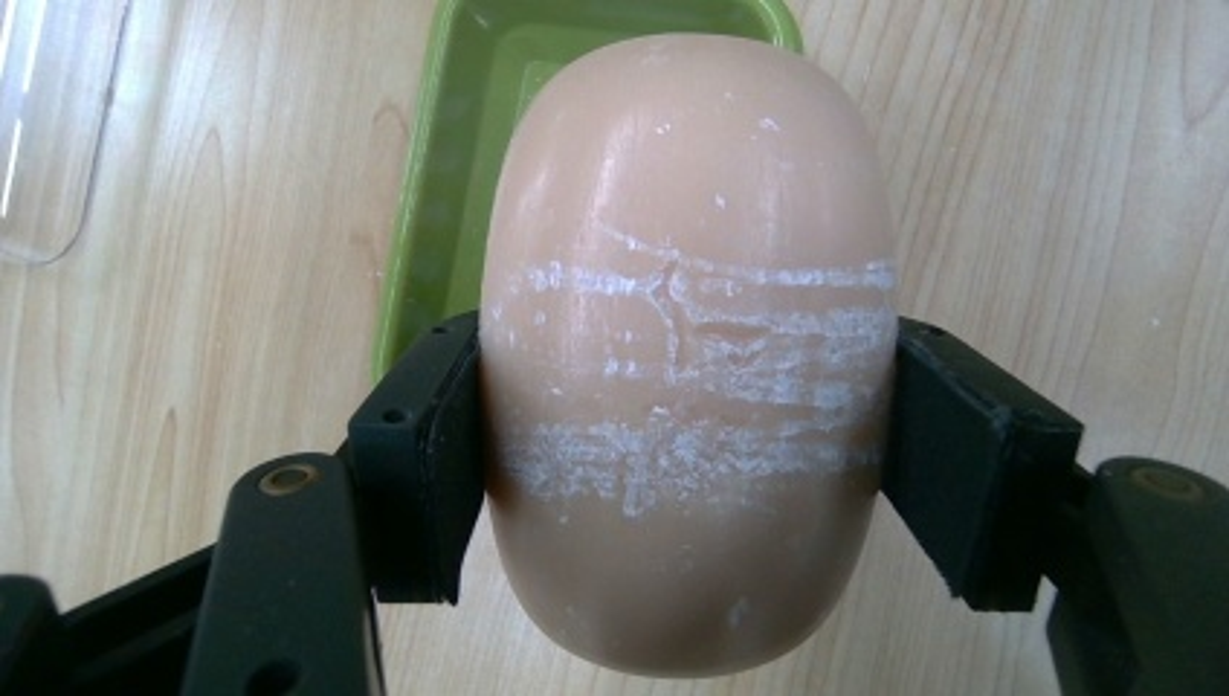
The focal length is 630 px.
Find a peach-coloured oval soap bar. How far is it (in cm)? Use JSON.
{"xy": [691, 361], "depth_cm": 7.0}
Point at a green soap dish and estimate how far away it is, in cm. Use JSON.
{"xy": [436, 187], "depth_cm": 16.4}
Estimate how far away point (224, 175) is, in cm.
21.0
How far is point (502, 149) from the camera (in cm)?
17.9
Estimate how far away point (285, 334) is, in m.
0.208
